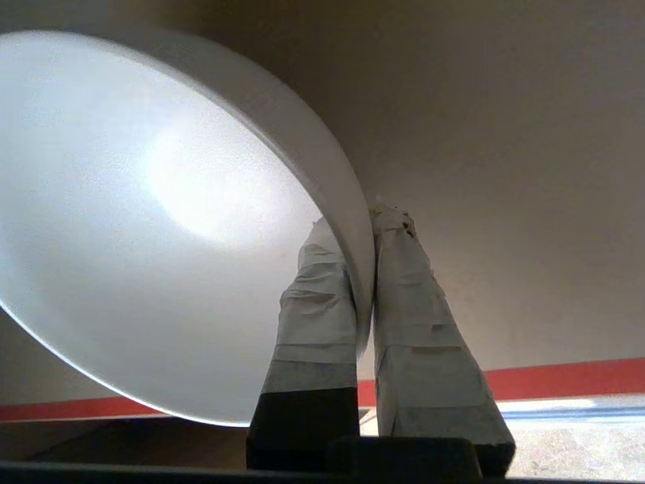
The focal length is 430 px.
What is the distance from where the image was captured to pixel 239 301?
0.15 meters

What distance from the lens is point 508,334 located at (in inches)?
5.03

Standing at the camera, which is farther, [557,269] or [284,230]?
[284,230]

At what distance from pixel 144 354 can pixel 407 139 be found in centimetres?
11.5

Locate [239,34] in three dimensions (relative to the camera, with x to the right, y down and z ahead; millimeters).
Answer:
(-34, -86, 179)

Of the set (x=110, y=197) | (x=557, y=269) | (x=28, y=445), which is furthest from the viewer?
(x=28, y=445)

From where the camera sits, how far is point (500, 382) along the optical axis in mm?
129

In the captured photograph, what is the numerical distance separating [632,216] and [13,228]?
17.9 cm

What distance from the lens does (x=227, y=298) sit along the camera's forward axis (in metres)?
0.16

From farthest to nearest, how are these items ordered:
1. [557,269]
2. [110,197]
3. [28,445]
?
[28,445], [110,197], [557,269]

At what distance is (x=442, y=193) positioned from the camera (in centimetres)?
13.9

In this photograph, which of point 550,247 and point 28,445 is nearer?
point 550,247

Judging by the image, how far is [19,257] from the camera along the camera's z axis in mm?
136

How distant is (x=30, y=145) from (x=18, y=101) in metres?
0.02

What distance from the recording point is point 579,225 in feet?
0.39

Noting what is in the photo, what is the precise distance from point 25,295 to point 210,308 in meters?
0.06

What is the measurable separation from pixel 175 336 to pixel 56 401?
13.2cm

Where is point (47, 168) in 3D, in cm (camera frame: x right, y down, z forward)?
(-8.4, -2.2, 13.2)

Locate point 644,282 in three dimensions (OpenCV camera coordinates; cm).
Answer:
(8.4, 1.1, 11.2)

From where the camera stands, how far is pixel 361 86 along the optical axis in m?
0.15

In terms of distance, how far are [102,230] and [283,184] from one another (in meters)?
0.06

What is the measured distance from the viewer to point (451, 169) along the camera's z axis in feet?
0.45

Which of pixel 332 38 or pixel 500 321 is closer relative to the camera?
pixel 500 321
